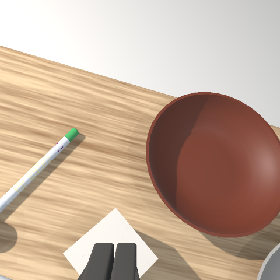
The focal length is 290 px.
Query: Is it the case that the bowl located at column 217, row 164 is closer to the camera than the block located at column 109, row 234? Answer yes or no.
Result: No.
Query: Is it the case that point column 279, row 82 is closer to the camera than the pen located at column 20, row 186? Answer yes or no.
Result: No.
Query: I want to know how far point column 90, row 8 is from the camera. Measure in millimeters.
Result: Roughly 1204 mm.
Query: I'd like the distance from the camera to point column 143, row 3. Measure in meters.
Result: Roughly 1.276 m.
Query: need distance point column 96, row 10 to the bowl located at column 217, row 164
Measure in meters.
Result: Roughly 1.079 m.
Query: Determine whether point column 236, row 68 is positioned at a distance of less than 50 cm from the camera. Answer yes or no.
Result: No.
